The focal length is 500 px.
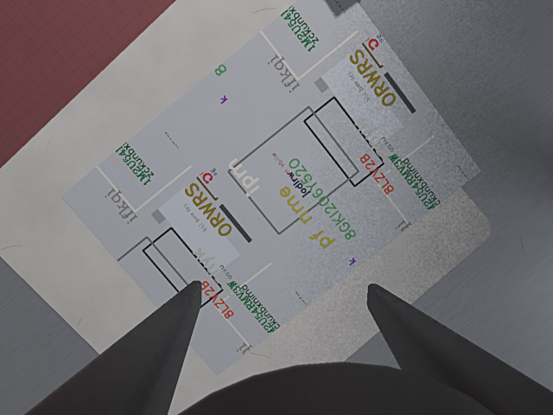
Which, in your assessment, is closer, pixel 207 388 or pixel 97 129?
pixel 97 129

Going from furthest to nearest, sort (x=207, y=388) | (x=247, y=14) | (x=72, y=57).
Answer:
1. (x=72, y=57)
2. (x=207, y=388)
3. (x=247, y=14)

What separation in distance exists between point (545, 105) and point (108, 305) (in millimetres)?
419

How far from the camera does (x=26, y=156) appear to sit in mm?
427

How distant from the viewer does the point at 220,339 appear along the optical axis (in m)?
0.453

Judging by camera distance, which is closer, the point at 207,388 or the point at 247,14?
the point at 247,14

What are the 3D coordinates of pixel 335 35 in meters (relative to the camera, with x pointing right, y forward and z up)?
(0.049, 0.419, 0.143)

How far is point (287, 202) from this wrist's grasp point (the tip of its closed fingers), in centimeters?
26.6

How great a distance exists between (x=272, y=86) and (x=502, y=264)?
0.844 feet

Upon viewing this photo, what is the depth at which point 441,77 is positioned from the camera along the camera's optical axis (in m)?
0.427

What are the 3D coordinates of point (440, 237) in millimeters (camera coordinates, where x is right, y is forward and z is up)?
(145, 445, -26)

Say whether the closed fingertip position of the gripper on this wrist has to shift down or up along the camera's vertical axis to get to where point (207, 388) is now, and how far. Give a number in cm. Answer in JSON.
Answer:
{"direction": "down", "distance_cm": 13.5}

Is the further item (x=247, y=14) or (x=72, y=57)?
(x=72, y=57)

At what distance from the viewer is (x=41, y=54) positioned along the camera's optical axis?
1.148 meters

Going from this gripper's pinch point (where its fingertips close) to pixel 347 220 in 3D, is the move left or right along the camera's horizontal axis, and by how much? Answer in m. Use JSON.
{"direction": "right", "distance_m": 0.059}

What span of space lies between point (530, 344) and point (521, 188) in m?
0.145

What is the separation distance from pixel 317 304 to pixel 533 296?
0.196 metres

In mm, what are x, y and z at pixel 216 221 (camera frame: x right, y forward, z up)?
(-52, 438, -12)

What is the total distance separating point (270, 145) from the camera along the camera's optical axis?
430 mm

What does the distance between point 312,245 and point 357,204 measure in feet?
0.176

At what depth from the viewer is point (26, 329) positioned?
449 millimetres

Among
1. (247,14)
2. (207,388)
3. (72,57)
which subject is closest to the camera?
(247,14)

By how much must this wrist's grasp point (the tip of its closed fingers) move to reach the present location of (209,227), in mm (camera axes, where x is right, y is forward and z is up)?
(-61, 265, 12)

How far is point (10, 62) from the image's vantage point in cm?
114.9

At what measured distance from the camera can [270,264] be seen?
0.445 m

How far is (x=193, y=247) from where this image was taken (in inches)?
17.36

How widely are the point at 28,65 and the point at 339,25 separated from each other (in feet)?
3.201
